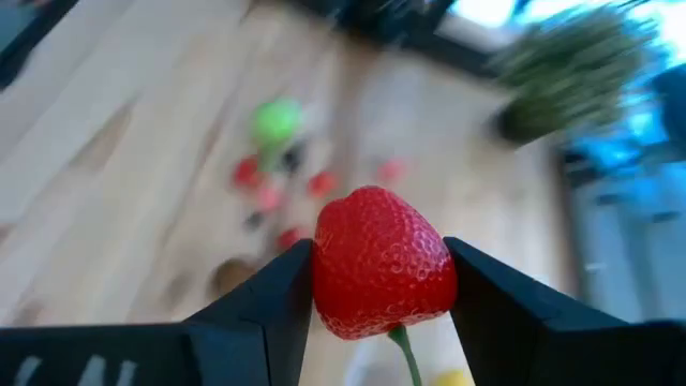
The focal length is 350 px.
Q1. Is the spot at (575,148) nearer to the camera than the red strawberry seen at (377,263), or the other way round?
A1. The red strawberry seen at (377,263) is closest.

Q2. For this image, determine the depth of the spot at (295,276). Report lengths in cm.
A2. About 7.9cm.

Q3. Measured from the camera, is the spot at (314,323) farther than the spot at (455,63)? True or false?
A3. false

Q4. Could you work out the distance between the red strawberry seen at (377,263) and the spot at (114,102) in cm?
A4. Close to 43.9cm.

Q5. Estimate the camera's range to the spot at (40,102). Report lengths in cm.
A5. Maybe 37.8cm.

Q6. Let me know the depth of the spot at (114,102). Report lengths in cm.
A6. 40.2cm.

